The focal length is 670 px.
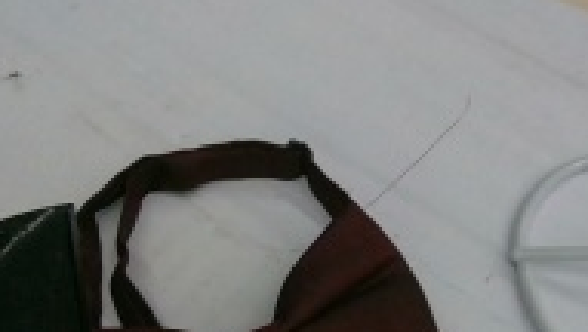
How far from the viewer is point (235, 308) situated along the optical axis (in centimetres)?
23.0

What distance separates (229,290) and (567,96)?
190mm

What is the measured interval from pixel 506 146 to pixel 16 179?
203mm

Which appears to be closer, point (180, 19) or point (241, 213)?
point (241, 213)

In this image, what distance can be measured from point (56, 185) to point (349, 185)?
4.51 inches

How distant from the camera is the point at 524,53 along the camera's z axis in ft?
1.105

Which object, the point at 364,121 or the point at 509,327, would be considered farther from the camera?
the point at 364,121

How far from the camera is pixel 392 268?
22.8 cm

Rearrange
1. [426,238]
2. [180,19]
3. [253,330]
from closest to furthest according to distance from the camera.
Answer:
1. [253,330]
2. [426,238]
3. [180,19]

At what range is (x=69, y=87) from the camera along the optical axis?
306 millimetres

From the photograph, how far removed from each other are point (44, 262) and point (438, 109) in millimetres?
249

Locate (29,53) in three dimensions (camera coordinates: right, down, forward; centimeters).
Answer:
(-12.3, -5.2, 32.2)

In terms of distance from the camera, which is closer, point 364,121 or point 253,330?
point 253,330

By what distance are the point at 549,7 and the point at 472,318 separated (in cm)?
21.0

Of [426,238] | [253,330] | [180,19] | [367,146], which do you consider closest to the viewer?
[253,330]

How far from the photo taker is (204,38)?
332mm

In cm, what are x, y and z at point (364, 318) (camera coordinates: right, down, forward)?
(2.3, 4.9, 21.4)

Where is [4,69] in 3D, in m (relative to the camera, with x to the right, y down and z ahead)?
(-0.132, -0.044, 0.314)

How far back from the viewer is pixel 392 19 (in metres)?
0.351

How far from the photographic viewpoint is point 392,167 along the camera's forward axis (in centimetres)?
27.9

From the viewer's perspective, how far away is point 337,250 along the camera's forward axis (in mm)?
224

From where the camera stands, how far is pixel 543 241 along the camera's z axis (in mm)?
255

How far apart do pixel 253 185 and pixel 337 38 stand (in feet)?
0.347
